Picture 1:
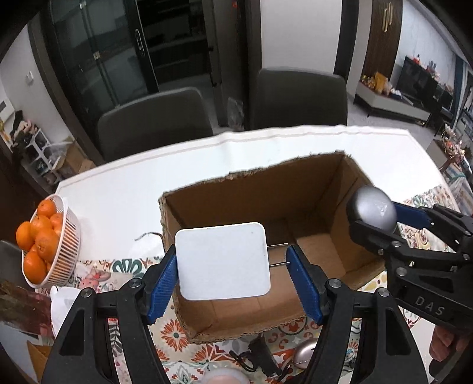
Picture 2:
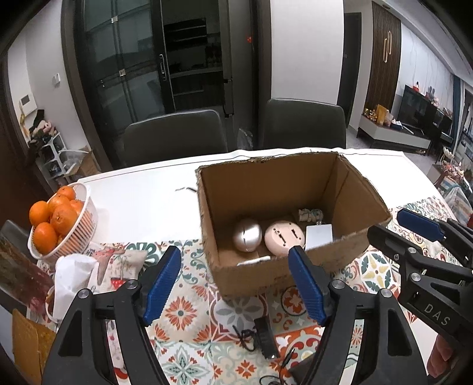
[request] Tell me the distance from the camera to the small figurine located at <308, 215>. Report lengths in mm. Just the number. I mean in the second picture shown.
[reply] 327
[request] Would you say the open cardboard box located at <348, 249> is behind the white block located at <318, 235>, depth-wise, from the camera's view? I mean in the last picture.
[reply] no
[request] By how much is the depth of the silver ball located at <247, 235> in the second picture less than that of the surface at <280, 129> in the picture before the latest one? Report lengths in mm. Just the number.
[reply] 165
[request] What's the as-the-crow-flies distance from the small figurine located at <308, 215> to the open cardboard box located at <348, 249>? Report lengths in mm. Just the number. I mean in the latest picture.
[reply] 146
